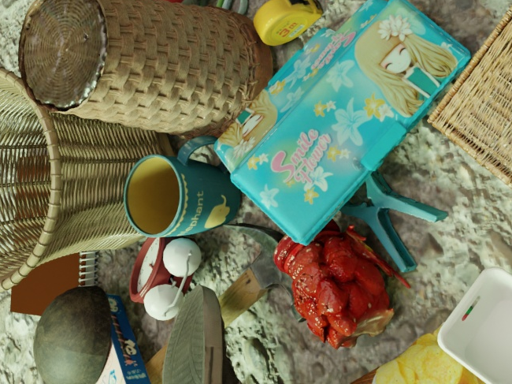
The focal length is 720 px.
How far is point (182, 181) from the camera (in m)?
0.72
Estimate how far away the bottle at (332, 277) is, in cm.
66.2
